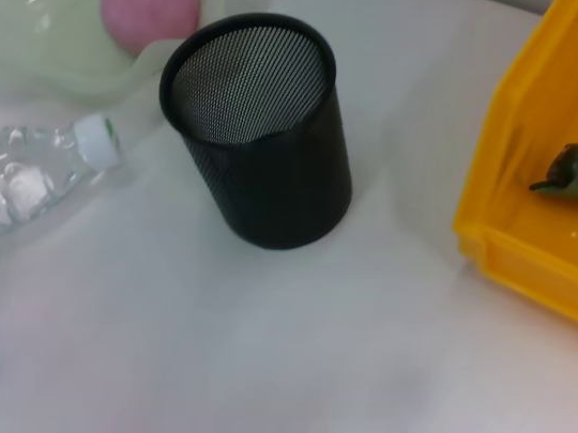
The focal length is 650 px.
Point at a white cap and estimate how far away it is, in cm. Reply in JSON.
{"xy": [93, 133], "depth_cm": 37.0}
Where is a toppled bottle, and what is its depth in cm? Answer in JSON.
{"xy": [36, 165], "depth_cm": 36.6}
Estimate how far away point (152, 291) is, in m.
0.36
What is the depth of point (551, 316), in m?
0.33
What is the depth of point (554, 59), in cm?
28.4
